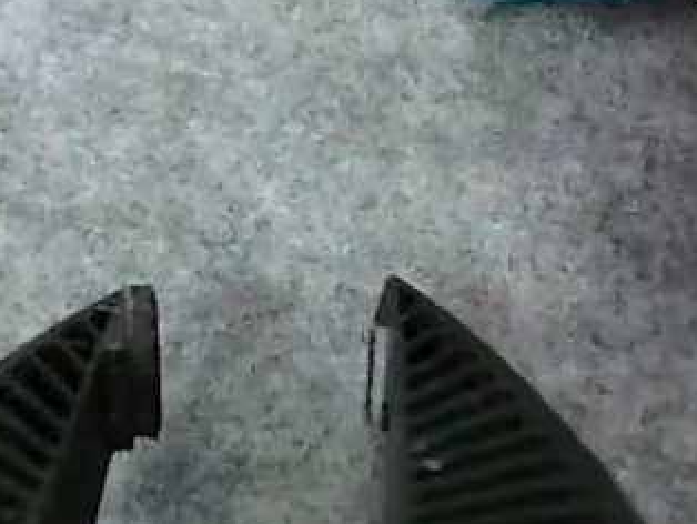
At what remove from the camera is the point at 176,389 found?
14.1 centimetres

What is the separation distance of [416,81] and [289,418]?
0.051 metres

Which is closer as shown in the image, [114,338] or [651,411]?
[114,338]

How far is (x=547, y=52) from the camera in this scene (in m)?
0.150

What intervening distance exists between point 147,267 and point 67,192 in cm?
1.6

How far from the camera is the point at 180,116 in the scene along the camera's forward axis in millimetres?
143

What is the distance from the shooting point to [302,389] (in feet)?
0.466

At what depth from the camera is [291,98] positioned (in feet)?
0.476

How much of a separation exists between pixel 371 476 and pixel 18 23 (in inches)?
3.21

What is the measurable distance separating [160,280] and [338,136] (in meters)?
0.033

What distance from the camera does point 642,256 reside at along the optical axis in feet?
0.492

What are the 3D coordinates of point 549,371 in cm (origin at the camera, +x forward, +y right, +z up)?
(14.8, 2.7, -1.5)

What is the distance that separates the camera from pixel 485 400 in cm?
11.0

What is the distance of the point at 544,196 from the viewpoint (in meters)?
0.148

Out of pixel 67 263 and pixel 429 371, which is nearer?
pixel 429 371

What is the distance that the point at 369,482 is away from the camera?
142 mm

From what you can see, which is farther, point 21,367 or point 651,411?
point 651,411

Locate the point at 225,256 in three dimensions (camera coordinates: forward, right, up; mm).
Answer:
(143, -17, 1)

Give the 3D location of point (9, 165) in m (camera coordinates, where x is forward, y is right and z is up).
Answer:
(0.140, -0.049, 0.014)

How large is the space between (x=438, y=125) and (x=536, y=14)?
0.022m

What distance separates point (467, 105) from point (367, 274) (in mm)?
28
